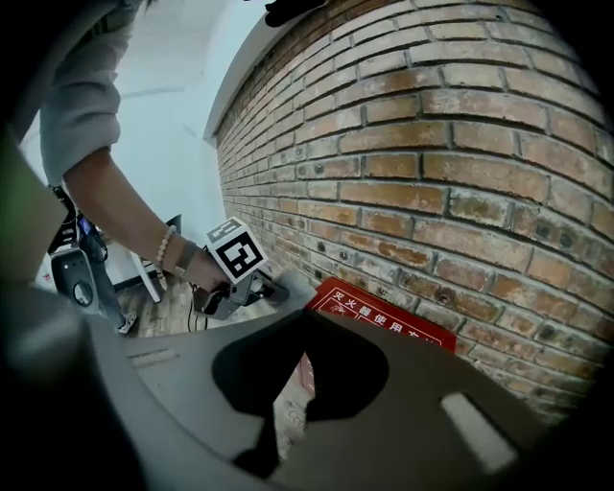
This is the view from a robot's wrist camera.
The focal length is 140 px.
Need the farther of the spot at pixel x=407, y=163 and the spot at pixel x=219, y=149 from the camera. The spot at pixel x=219, y=149
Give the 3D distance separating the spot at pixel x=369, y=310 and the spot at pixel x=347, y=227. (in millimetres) Roughly 214 mm
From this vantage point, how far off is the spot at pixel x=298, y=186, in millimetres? Roughly 472 mm
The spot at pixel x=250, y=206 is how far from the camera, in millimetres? Roughly 844 mm
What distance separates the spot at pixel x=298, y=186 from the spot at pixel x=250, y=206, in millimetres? Roughly 490 mm
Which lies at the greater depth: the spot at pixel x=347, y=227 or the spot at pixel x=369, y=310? The spot at pixel x=347, y=227
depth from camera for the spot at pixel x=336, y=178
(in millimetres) Roughly 357 mm
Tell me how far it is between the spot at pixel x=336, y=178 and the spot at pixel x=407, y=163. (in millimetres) Roughly 176 mm
